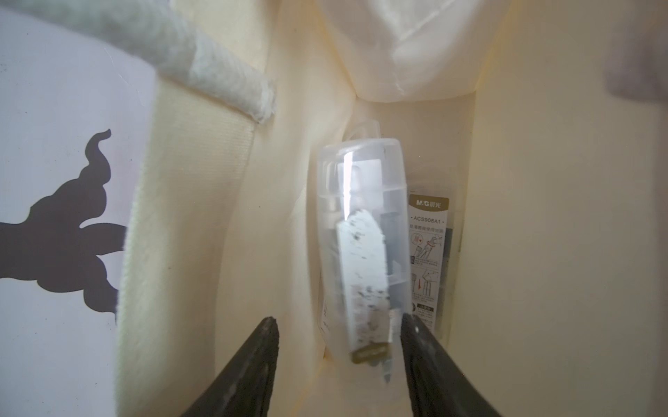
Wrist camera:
**Is the canvas bag at 247,160 located at the right of the gripper, in this picture?**
no

**Measure how far the canvas bag at 247,160 sits above or below the gripper's centerline in the wrist view. In millimetres, please. Tell me briefly.**
Offset is 62mm up.

